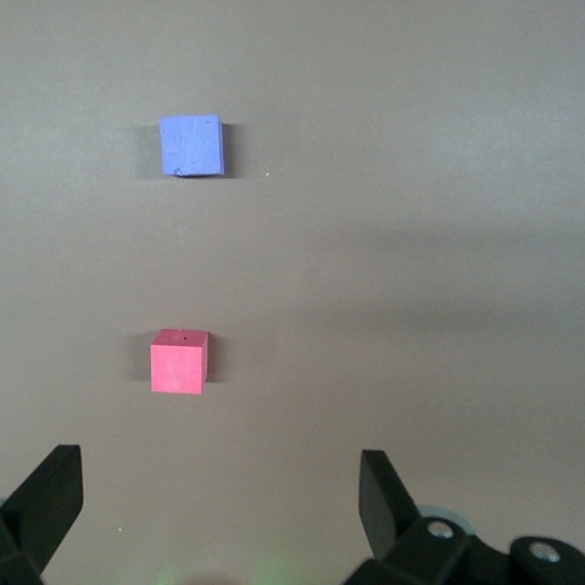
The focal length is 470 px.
Prompt: Check whether the block seen at 191,139 sits less than 560 millimeters away from the jaw tips. Answer yes or no.
Response: Yes.

